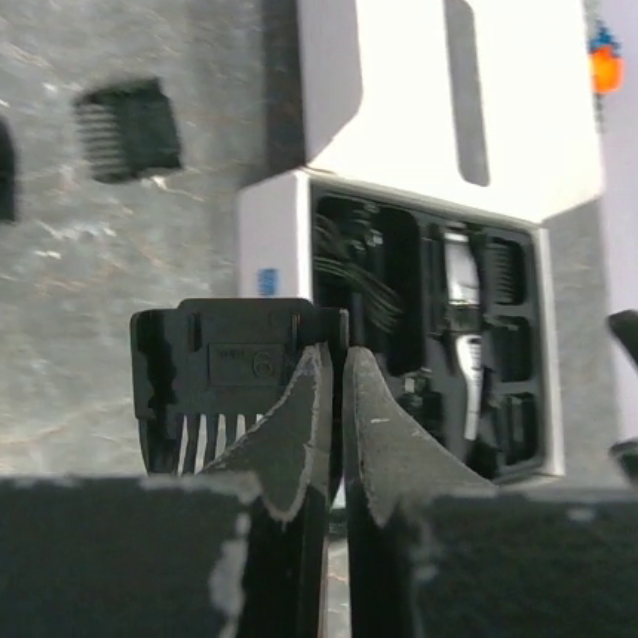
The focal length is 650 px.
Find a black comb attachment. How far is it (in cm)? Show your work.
Position in the image: (126, 122)
Edges: (117, 85), (140, 177)
Size in pixels = sqrt((140 - 117)**2 + (177 - 85)**2) = 95 px
Actual size ~ 4.8 cm
Depth = focal length * actual size / size in pixels = 650 * 4.8 / 95 = 32.8 cm
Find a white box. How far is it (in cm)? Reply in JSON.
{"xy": [545, 129], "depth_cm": 53.9}
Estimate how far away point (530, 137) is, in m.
0.544
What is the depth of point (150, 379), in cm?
15.7
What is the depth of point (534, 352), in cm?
52.1
